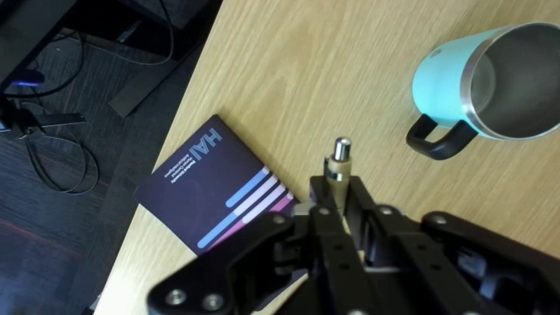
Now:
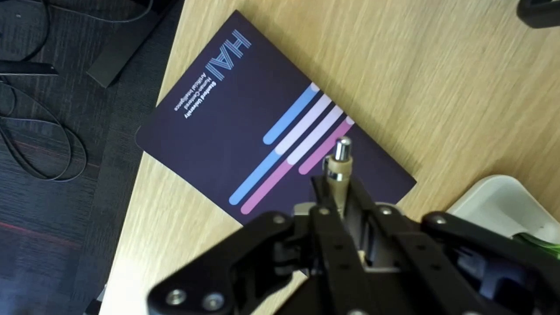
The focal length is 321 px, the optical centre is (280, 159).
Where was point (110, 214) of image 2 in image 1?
[112, 229]
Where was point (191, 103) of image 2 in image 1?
[176, 173]
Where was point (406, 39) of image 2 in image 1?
[334, 142]
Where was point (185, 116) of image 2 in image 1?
[172, 182]
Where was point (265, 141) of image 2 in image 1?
[227, 204]
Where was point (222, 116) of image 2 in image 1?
[197, 184]
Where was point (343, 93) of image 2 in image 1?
[288, 175]
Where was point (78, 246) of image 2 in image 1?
[79, 255]
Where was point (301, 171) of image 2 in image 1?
hidden
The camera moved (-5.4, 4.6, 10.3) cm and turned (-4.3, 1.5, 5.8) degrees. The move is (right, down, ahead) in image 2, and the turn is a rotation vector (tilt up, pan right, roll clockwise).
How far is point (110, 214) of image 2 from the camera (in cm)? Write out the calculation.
Same point in image 1: (112, 229)
Lens distortion: small
With the camera's turn undone = (112, 229) rotated by (4.3, -1.5, -5.8) degrees = (111, 222)
Disparity in y = 222 - 214 = 8 px, too small to triangulate
Depth ≈ 111.9 cm
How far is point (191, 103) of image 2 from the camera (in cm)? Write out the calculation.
Same point in image 1: (176, 173)
Lens distortion: small
With the camera's turn undone = (176, 173) rotated by (4.3, -1.5, -5.8) degrees = (168, 160)
Disparity in y = 160 - 103 = 57 px
Pixels from centre = 160 - 159 = 1 px
Depth = (focal length × move down - pixels from centre × move ahead) / disparity = (321 × 4.6 - 1 × 10.3) / 57 = (1476.6 - 10.3) / 57 = 1466.3 / 57 = 25.7 cm
